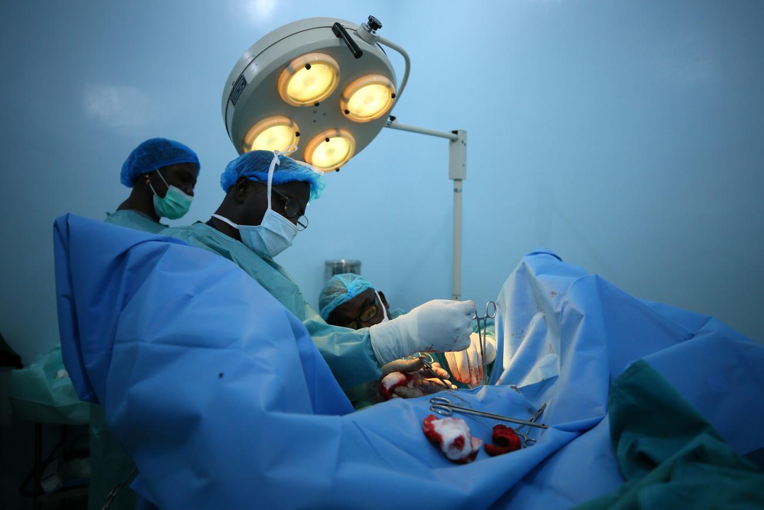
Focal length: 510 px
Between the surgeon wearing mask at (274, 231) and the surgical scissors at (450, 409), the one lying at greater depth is the surgeon wearing mask.
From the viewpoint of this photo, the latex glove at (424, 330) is 103 centimetres away.
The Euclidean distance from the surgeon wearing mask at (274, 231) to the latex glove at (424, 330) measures 43 centimetres.
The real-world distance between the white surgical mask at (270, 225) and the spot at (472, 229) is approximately 130 centimetres.
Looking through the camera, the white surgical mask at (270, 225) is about 118 centimetres away.
